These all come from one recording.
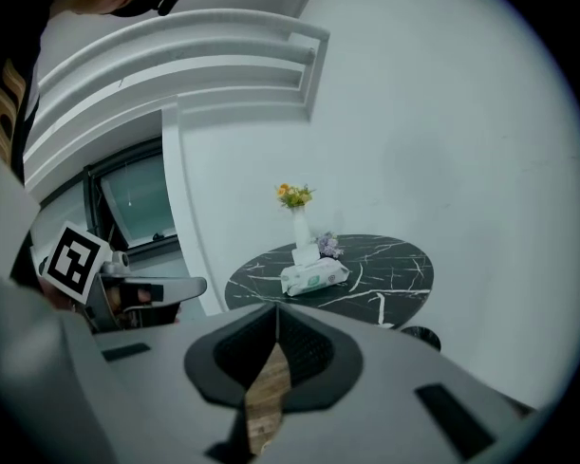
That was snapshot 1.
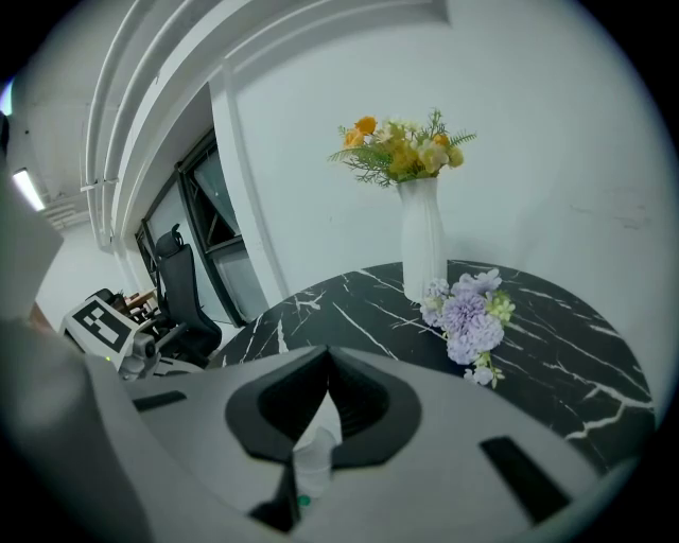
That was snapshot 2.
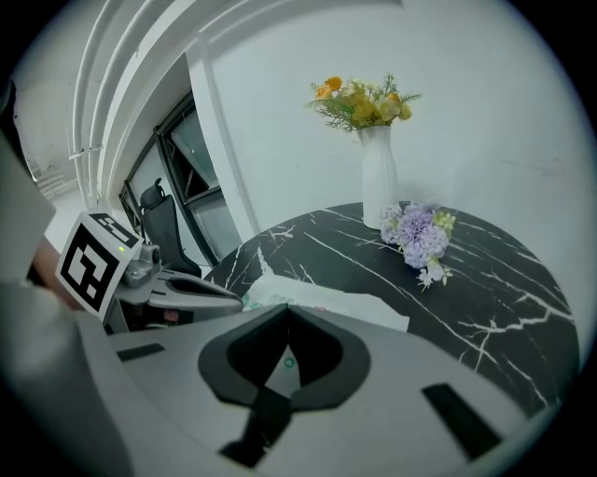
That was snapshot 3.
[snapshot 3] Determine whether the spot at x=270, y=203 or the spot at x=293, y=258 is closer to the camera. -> The spot at x=293, y=258.
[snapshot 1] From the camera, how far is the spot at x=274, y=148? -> Roughly 35.9 inches.
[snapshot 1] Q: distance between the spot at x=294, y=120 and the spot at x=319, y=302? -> Roughly 47.5 inches.
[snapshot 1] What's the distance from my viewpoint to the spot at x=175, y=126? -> Roughly 23.9 inches.
